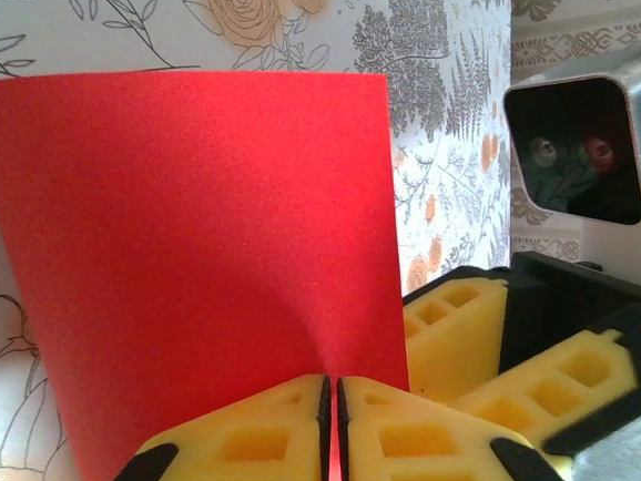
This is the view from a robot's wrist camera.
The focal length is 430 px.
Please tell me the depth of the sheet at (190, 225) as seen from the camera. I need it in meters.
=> Maybe 0.083 meters.
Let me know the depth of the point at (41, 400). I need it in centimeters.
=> Depth: 10.2 centimeters.
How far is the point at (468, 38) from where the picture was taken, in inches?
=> Estimated at 14.5 inches.
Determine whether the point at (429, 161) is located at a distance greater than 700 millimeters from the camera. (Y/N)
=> N
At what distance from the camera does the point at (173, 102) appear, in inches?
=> Depth: 3.0 inches.
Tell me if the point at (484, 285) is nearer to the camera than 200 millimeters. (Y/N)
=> Y
